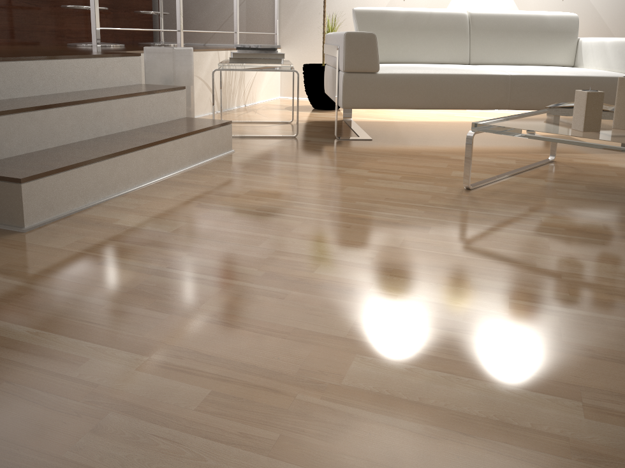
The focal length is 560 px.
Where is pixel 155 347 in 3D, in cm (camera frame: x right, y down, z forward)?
(-28, 20, 104)

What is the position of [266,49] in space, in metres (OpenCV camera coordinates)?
(-0.25, -1.01, 2.95)

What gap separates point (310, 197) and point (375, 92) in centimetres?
107

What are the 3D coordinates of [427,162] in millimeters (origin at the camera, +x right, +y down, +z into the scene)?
(519, -320, 2495)

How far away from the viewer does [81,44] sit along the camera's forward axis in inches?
146

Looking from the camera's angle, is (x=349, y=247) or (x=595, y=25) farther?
(x=595, y=25)

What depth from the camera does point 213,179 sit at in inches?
84.4

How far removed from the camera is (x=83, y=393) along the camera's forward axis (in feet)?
3.01

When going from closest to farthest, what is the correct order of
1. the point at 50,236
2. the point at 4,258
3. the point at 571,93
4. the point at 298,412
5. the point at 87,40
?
the point at 298,412
the point at 4,258
the point at 50,236
the point at 571,93
the point at 87,40

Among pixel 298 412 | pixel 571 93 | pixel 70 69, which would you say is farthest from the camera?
pixel 571 93

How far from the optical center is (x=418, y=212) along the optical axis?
180 cm

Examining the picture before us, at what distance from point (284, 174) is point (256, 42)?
2.99 meters

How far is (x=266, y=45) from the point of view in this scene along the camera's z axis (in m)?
2.92

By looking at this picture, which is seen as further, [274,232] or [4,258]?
[274,232]

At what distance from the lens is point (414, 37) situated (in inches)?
129

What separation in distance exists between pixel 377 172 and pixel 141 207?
97 cm

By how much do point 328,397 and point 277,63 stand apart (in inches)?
92.4

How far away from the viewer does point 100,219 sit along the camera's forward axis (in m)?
1.68

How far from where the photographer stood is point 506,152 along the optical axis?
2.75 m

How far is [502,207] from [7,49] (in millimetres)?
2556

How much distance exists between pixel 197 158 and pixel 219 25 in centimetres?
300

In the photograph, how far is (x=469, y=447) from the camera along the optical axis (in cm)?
82

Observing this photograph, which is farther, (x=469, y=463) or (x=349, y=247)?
(x=349, y=247)
